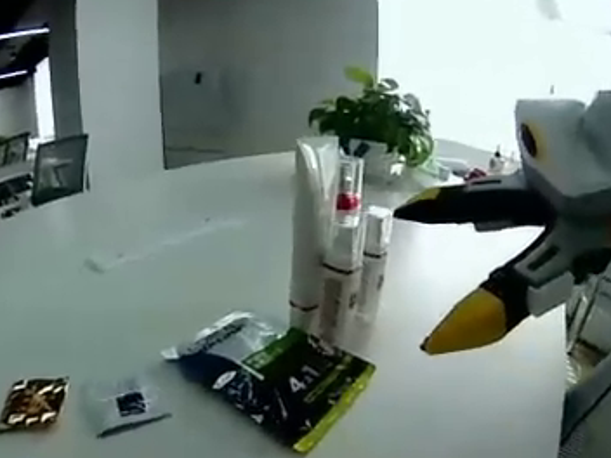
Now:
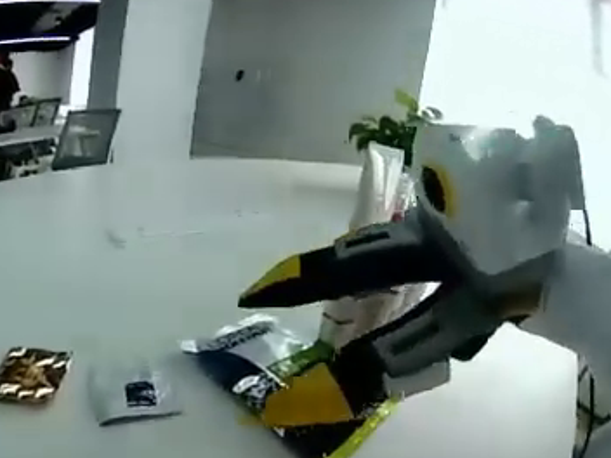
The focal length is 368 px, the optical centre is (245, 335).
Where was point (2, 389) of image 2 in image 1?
[11, 419]
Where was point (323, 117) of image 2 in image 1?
[284, 107]
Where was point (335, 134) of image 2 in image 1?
[298, 122]
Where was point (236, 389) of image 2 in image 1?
[216, 386]
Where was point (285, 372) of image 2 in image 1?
[260, 363]
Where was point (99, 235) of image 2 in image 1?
[80, 264]
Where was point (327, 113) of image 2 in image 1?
[287, 103]
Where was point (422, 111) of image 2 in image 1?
[378, 85]
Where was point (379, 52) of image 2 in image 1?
[331, 33]
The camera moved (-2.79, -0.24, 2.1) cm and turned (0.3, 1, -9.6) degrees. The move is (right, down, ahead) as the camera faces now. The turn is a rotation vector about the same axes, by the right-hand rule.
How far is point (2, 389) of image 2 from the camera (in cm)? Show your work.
In image 1: (11, 419)
Lens distortion: too large to triangulate
Estimated depth ≈ 23.3 cm
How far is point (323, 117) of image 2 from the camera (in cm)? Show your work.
In image 1: (284, 107)
Lens distortion: too large to triangulate
Estimated depth ≈ 247.8 cm
